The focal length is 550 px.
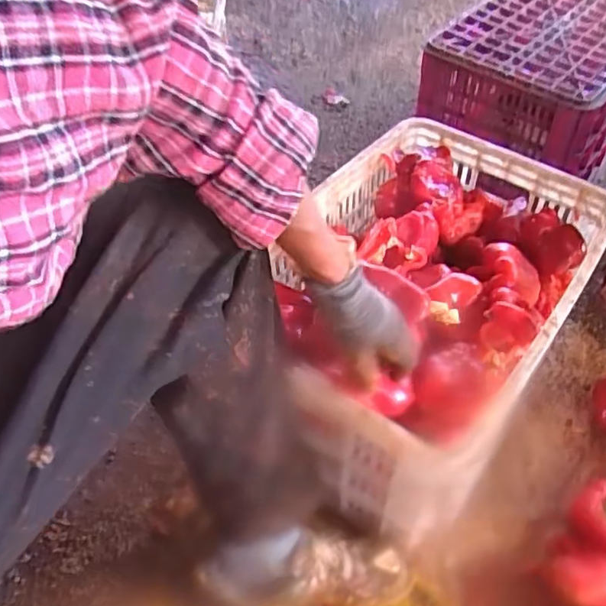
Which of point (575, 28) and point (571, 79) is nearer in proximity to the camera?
point (571, 79)

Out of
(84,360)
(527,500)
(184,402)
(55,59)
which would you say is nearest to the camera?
(55,59)

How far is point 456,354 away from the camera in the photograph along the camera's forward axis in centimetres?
58.4

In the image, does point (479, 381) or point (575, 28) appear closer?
point (479, 381)

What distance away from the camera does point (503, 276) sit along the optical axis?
665mm

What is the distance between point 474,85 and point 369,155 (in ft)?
1.294

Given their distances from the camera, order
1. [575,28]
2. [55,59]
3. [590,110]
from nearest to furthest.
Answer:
[55,59] < [590,110] < [575,28]

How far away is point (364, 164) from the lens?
78.4 cm

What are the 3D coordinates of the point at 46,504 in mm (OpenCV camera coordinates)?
(-152, 124, 334)

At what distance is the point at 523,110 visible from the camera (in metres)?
1.032

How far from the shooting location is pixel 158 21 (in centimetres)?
28.7

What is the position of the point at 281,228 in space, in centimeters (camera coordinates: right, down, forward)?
(-1.2, -4.7, 39.3)

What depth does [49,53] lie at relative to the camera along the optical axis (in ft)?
0.820

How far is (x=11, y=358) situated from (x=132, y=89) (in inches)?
6.03

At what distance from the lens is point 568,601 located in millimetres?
559

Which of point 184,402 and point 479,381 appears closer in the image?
point 184,402

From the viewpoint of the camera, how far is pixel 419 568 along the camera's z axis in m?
0.612

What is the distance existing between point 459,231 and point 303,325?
0.286 metres

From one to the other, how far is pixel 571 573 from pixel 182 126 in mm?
615

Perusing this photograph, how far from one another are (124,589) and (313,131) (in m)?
0.567

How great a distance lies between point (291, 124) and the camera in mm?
374

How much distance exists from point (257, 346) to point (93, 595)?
414 mm

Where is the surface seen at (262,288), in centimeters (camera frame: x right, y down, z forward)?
(-3.0, -0.8, 45.5)
